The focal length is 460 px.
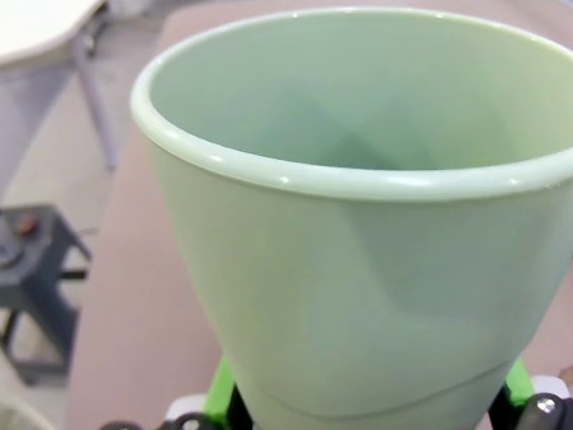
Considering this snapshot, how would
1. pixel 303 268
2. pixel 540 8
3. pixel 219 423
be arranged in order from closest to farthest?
pixel 303 268, pixel 219 423, pixel 540 8

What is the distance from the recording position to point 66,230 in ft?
3.346

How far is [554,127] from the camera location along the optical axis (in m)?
0.084

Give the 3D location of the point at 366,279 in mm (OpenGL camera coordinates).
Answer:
(10, -8, -56)

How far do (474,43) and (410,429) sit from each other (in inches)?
3.46

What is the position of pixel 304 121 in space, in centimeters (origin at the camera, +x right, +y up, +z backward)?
(0.5, 2.4, -11.9)

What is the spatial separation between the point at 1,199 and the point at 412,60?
6.602 ft

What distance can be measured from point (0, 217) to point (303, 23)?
95.3 centimetres

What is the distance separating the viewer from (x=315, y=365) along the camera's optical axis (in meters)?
0.071

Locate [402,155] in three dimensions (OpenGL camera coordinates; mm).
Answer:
(31, 16, -122)

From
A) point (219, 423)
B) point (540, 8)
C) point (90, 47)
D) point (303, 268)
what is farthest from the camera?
point (90, 47)

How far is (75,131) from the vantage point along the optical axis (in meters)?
2.023

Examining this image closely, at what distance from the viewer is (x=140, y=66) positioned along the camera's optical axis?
2.490m

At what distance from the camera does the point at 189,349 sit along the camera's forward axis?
218mm

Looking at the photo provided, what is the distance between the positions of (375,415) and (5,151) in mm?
2364

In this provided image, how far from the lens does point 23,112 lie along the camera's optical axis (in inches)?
87.62

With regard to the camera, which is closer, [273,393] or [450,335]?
[450,335]

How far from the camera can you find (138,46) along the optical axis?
8.955 feet

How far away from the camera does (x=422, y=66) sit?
10.9 cm

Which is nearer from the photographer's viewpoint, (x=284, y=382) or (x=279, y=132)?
(x=284, y=382)

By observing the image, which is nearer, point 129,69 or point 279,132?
point 279,132

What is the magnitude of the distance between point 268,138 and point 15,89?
117.02 inches

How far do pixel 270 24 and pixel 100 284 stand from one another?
19.9cm
